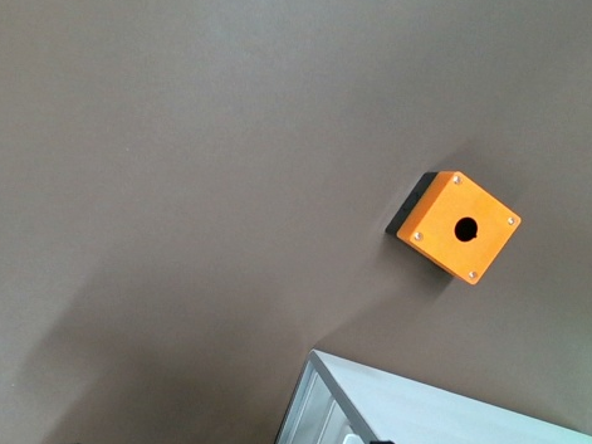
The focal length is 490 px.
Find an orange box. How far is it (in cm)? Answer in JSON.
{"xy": [458, 225], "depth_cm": 42.7}
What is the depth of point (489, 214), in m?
0.422
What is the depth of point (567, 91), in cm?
46.7
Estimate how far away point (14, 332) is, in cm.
46.6
